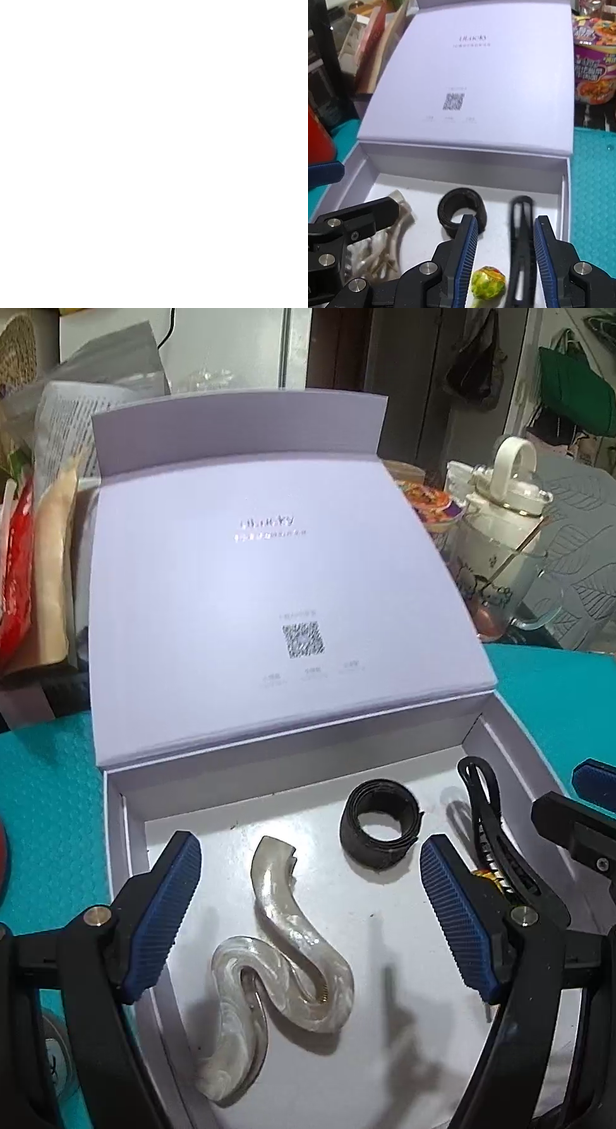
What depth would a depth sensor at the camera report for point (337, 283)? 75 millimetres
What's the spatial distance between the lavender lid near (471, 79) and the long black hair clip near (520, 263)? 173 millimetres
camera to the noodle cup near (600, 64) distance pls 258 millimetres
